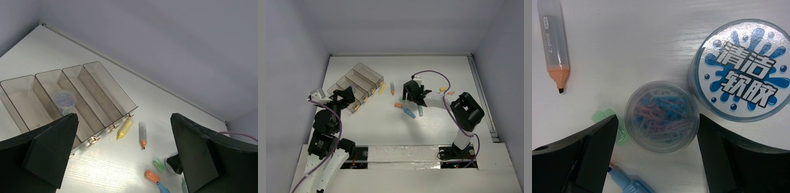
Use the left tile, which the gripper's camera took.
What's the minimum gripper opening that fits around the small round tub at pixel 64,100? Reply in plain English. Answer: It measures about 2.3 inches.
